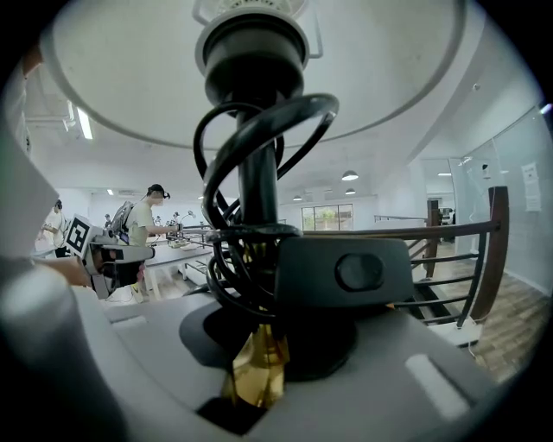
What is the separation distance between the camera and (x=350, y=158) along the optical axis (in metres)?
4.267

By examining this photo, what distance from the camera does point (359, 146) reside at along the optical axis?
3.494 m
